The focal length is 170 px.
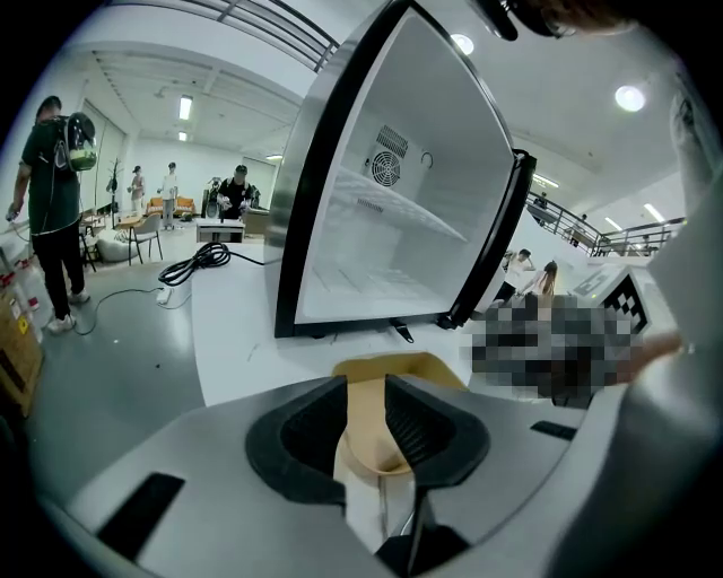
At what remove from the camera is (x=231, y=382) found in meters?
0.140

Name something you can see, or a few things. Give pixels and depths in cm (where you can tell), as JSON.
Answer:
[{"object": "container", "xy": [399, 368], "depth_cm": 21.4}, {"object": "black cable", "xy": [199, 266]}]

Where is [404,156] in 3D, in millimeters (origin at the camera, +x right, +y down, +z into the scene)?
(99, -340, 354)

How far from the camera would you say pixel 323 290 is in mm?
265

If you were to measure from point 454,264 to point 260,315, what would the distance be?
0.434 meters

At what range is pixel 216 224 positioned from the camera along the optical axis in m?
1.656

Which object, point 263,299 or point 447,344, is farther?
point 447,344

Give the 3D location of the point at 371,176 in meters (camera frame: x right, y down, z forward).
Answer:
(0.013, -0.259, 0.338)

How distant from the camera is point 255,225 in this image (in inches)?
139.70

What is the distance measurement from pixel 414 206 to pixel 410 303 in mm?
191

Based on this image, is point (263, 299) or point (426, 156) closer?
point (263, 299)

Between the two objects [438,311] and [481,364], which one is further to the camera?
[438,311]

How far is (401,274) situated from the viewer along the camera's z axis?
1.691ft

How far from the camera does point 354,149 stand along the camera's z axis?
294 mm

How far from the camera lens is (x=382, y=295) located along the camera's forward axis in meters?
0.330

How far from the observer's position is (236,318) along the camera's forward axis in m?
0.216

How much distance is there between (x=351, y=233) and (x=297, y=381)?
0.332 metres

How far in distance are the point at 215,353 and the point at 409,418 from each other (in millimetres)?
215
